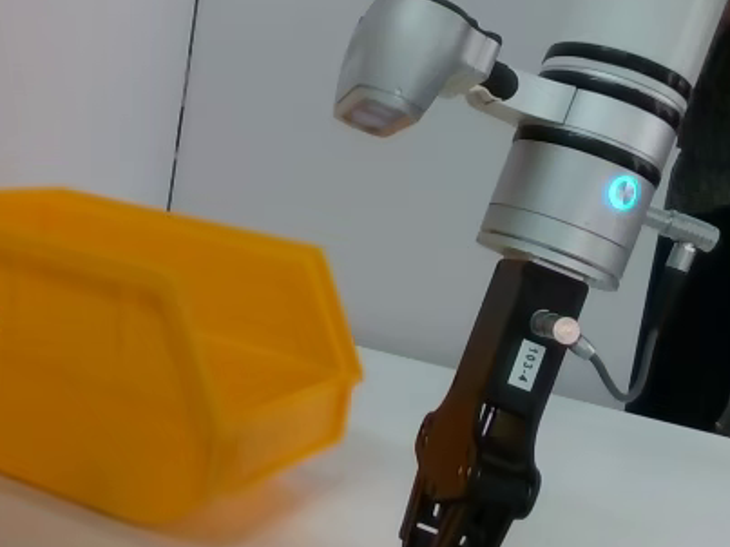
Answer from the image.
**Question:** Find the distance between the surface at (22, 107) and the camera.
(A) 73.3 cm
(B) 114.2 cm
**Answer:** A

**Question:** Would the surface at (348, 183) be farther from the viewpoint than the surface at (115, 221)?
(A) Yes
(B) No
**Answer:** A

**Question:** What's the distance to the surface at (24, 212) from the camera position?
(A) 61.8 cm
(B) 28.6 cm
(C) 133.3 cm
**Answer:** A

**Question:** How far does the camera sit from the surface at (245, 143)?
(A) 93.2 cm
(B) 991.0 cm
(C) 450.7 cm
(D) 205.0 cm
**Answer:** A

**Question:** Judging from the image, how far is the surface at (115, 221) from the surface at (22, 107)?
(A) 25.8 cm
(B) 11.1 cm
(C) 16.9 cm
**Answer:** C

